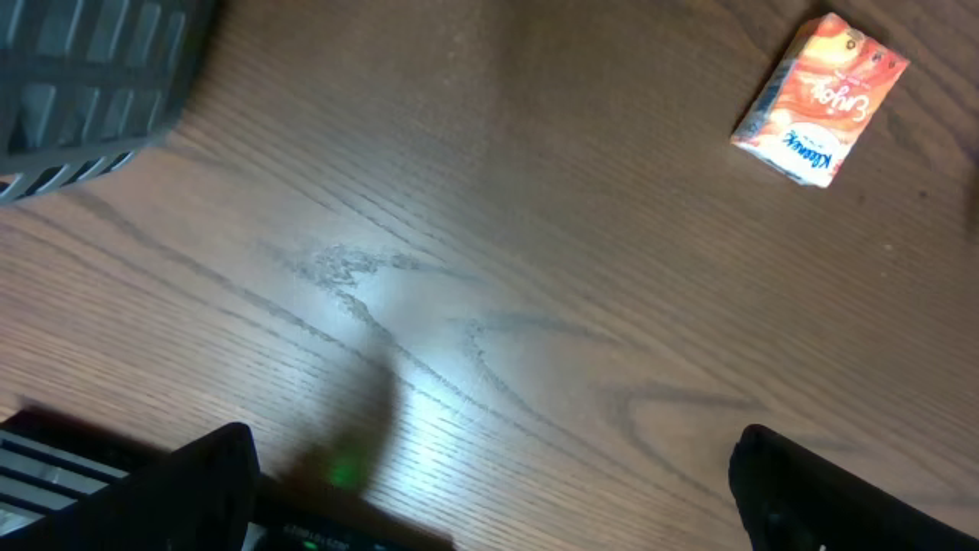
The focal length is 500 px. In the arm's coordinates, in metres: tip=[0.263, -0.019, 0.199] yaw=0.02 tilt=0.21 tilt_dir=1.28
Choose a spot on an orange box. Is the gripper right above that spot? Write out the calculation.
Orange box: at (837, 71)
Going straight down, the gripper lands at: (469, 240)
Error right in the image ≈ 0.188 m
Error up in the image ≈ 0.095 m
Image right, in the arm's axes = (cos(yaw), sin(yaw)) = (cos(0.02), sin(0.02)) = (1.000, 0.020)
Image up, in the arm's axes = (-sin(yaw), cos(yaw)) = (-0.020, 1.000)
Move = error right * image right + error up * image up = 0.188 * (1.000, 0.020) + 0.095 * (-0.020, 1.000) = (0.186, 0.099) m
Goal = tip + move = (0.263, -0.019) + (0.186, 0.099) = (0.449, 0.080) m
Distance to move = sqrt(0.186^2 + 0.099^2) = 0.211 m
Lined up (within 0.02 m)? 0.211 >= 0.02, so no
